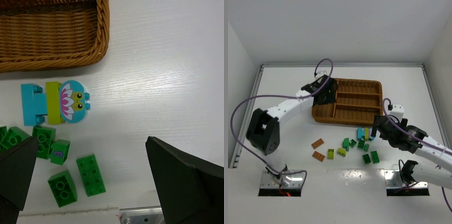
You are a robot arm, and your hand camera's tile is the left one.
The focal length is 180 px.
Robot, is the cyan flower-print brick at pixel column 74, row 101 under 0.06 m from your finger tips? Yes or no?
no

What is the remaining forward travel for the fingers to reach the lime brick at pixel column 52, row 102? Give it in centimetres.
10.9 cm

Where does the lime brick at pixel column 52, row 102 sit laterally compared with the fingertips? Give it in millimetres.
58 mm left

